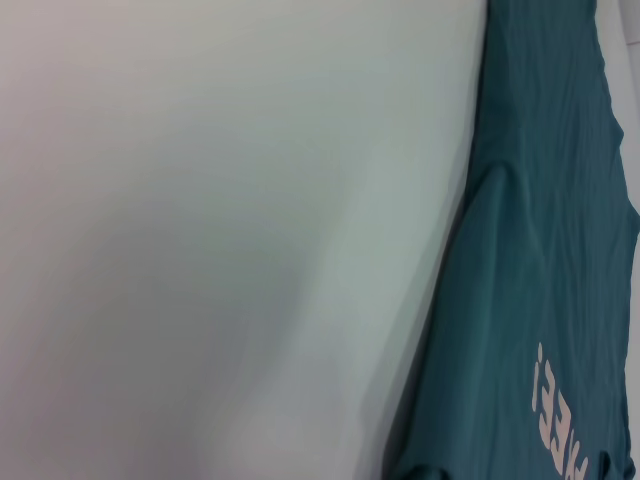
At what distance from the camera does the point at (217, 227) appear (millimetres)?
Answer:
149 mm
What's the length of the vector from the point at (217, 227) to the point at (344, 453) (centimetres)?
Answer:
8.9 cm
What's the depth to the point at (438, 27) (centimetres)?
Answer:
28.6 cm
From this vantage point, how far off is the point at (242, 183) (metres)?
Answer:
0.159 m
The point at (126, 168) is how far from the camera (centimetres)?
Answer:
12.7 cm
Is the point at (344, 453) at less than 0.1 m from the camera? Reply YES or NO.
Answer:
NO
